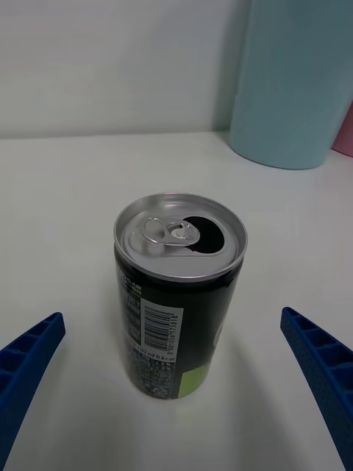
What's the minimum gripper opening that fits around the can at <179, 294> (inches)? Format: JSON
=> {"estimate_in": 1.9}
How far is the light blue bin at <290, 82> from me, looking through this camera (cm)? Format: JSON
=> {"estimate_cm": 32.9}
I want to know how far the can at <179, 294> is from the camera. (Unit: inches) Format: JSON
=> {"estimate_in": 4.0}
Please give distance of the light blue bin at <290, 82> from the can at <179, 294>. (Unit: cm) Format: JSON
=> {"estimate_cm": 32.9}
